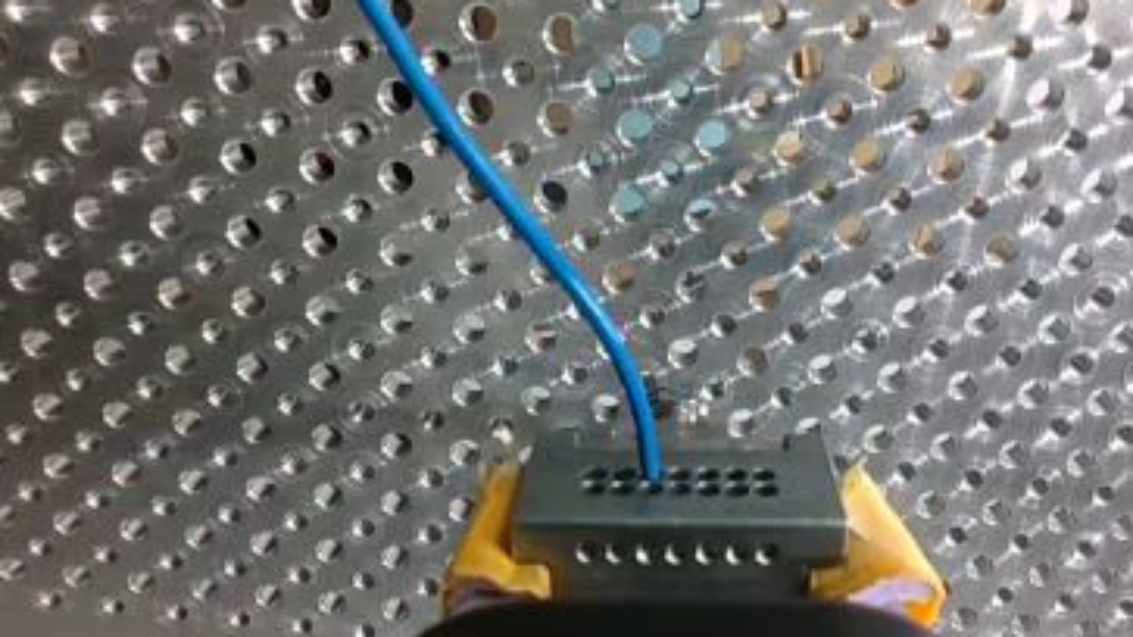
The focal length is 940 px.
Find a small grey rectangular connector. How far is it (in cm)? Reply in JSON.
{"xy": [719, 532], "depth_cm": 12.5}
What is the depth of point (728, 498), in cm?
12.9
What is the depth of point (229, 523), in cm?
29.1
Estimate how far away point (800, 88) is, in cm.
23.5
